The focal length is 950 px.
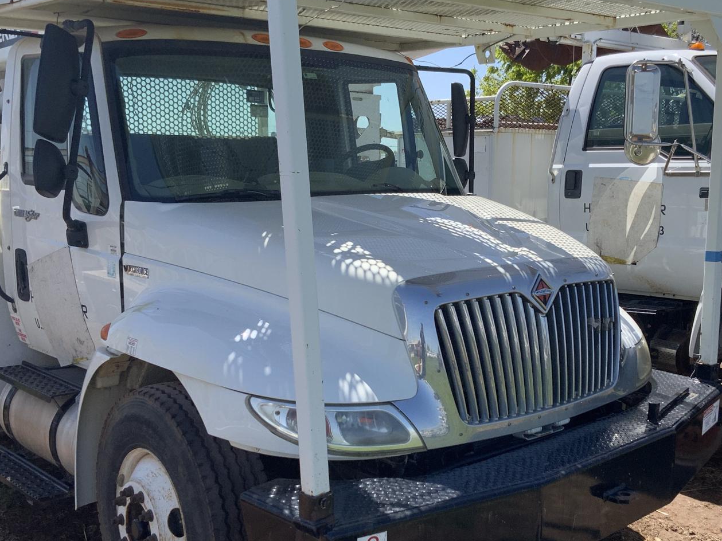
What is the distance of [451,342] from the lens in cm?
330

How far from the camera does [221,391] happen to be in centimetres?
322

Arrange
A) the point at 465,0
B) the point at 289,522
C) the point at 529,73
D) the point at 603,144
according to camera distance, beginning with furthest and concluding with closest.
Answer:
the point at 529,73
the point at 603,144
the point at 465,0
the point at 289,522

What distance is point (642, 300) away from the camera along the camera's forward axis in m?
6.03

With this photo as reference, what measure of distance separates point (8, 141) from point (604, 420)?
324cm

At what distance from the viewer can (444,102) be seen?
7009 mm

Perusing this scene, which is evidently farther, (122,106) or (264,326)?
(122,106)

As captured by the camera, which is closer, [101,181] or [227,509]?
[227,509]

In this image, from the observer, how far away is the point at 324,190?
171 inches

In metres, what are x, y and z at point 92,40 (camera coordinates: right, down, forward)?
(-1.11, -0.95, 4.10)

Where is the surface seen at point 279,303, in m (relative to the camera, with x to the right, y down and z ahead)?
(-0.29, 0.12, 3.44)

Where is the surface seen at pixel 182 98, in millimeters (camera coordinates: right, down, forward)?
(-769, -743, 4214)

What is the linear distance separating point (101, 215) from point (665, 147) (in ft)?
11.6

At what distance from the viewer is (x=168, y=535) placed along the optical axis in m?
3.56

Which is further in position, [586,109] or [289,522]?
[586,109]

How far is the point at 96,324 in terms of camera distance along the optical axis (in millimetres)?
4411

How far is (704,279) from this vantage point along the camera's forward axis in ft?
14.9

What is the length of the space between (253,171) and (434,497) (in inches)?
72.9

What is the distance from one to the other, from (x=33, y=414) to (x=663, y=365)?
3.57 m

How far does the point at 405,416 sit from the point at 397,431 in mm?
61

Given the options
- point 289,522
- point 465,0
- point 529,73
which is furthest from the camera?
point 529,73

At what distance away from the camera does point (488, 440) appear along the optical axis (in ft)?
11.2

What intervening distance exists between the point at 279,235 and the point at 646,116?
2117 mm
